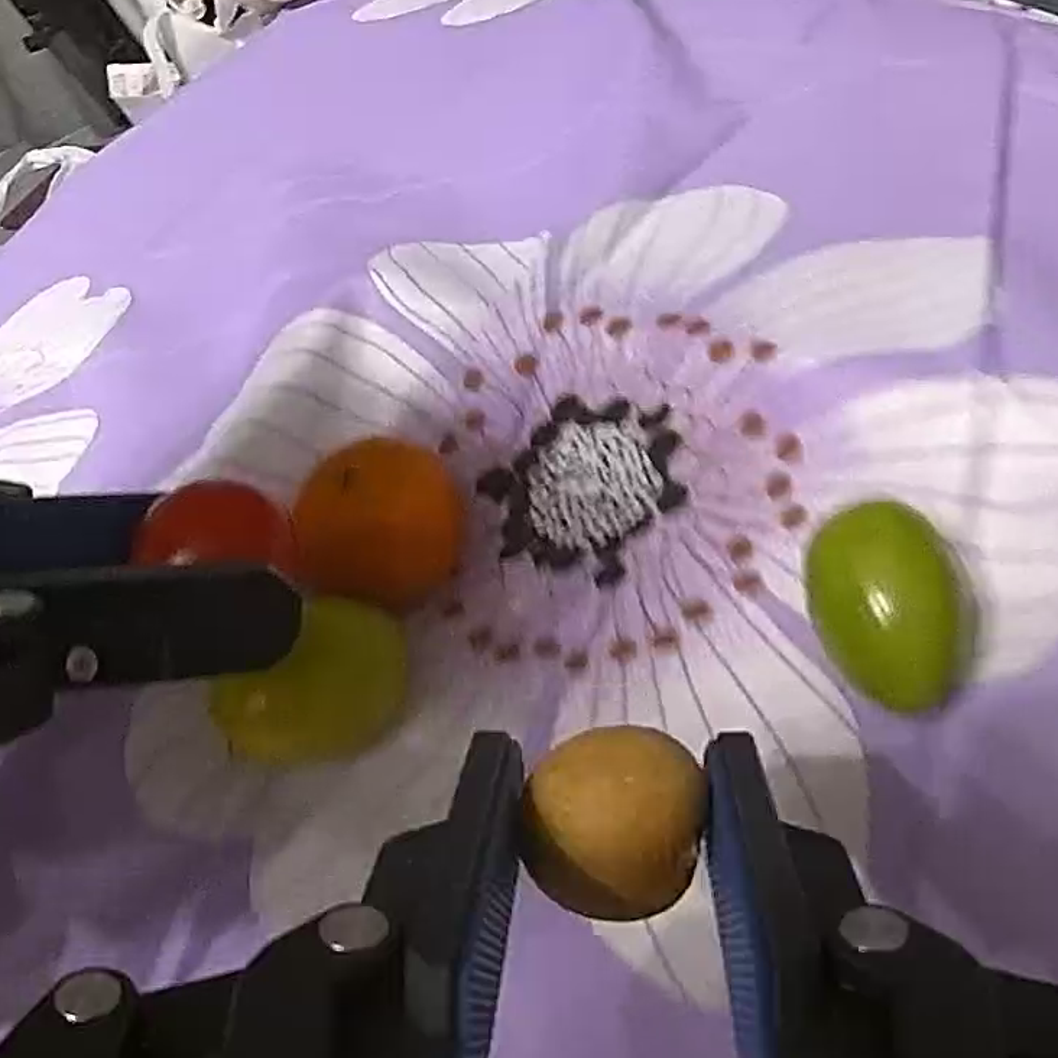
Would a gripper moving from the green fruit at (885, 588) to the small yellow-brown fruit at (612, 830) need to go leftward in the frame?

Yes

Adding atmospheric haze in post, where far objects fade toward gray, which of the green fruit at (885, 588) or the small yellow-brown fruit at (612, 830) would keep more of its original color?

The small yellow-brown fruit

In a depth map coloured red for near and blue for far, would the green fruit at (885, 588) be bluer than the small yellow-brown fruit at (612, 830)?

Yes

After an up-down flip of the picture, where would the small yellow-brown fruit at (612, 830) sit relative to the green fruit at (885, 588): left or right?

Left

